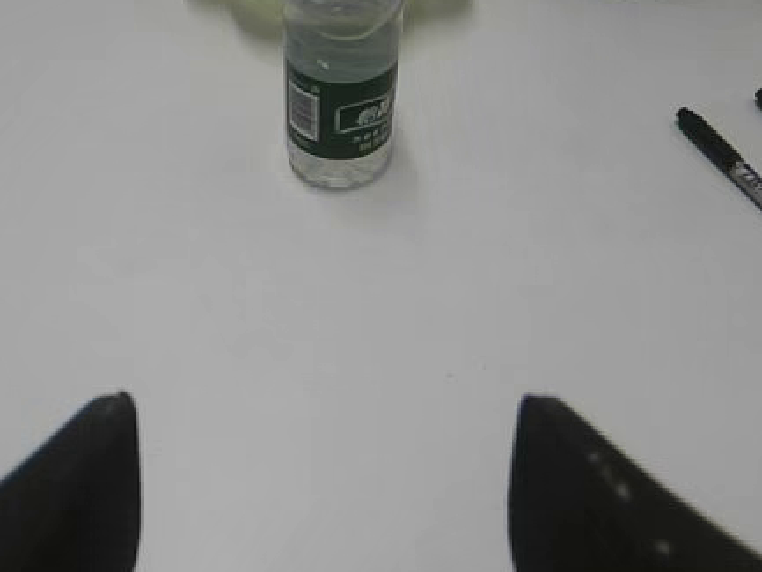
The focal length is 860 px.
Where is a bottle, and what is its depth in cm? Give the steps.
Pixel: (344, 6)
Edges: (284, 18), (400, 18)
Size in the image = 400 − 284 = 116 px
True size ≈ 5.5 cm
Depth = focal length × true size / size in the image = 860 × 5.5 / 116 = 40.8 cm
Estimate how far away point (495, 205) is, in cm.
46.6
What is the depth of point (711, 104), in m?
0.518
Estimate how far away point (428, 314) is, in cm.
41.8
